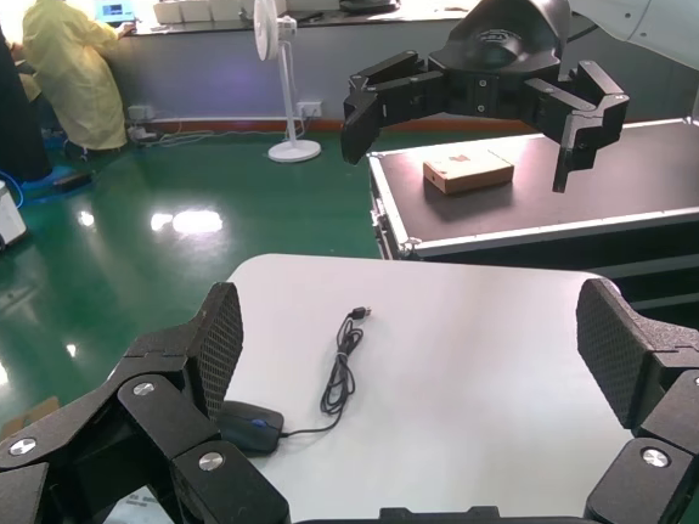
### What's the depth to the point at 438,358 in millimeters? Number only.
516

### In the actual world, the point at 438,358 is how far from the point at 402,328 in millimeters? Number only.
53

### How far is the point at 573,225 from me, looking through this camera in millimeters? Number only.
1631

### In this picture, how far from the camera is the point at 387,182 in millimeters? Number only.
1841

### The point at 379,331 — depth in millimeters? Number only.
551

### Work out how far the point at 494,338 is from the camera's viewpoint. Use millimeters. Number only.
530

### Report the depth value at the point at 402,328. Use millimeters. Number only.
550

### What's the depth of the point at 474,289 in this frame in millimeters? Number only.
585

